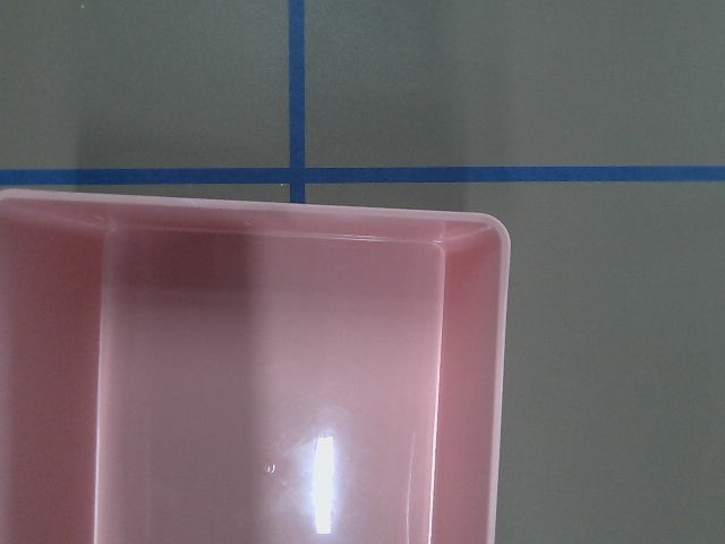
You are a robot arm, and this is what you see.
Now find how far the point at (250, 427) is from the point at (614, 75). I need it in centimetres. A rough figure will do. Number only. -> 33
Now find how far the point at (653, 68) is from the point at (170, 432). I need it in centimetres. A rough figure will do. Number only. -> 40
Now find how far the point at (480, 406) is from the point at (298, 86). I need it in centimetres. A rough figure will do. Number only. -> 23
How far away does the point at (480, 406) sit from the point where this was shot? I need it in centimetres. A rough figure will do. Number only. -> 27
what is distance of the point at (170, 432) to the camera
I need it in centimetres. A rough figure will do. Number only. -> 34
